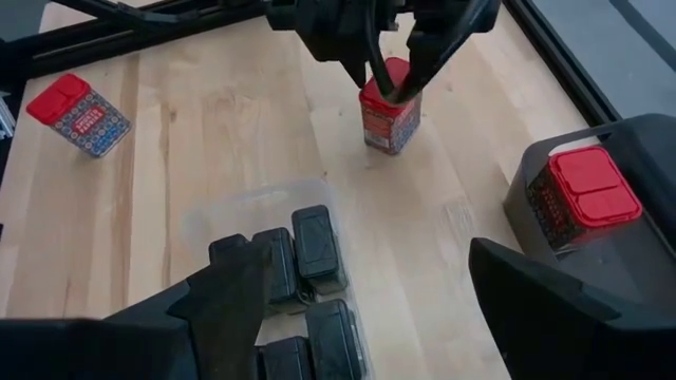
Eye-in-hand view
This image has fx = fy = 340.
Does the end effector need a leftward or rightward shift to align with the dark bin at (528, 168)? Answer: Right
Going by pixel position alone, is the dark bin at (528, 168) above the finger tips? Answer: Yes
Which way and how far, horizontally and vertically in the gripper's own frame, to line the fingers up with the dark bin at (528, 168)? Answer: 5.9 in right, then 1.1 in down
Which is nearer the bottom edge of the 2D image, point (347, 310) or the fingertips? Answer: Point (347, 310)
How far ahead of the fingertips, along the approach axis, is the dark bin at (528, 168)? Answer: 7.3 in
